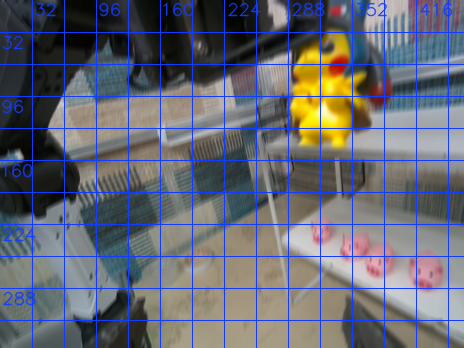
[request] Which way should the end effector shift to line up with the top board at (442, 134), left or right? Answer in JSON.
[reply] {"answer": "right"}
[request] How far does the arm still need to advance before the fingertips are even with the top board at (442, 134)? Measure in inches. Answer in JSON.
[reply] {"answer_in": 5.8}
